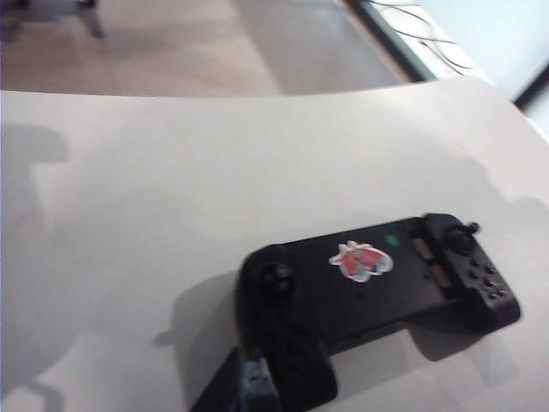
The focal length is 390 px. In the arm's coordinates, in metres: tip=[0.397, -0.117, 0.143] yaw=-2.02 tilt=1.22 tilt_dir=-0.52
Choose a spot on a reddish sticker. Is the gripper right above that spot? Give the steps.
Reddish sticker: at (363, 261)
Where the gripper would land: below the image
Offset right in the image: about 0.102 m
Offset up in the image: about 0.134 m
Image right, in the arm's axes = (cos(yaw), sin(yaw)) = (cos(-2.02), sin(-2.02)) = (-0.434, -0.901)
Image up, in the arm's axes = (-sin(yaw), cos(yaw)) = (0.901, -0.434)
Move = offset right * image right + offset up * image up = 0.102 * (-0.434, -0.901) + 0.134 * (0.901, -0.434) = (0.076, -0.150) m
Goal = tip + move = (0.397, -0.117) + (0.076, -0.150) = (0.473, -0.267) m
Distance to move = sqrt(0.076^2 + (-0.150)^2) = 0.168 m
Lined up (within 0.02 m)? 0.168 >= 0.02, so no
